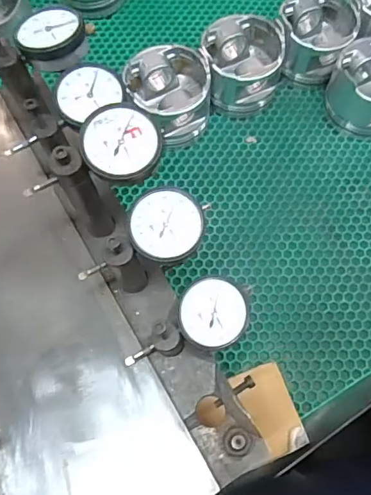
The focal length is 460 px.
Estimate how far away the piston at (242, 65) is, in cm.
58.8
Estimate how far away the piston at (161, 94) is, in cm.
56.7
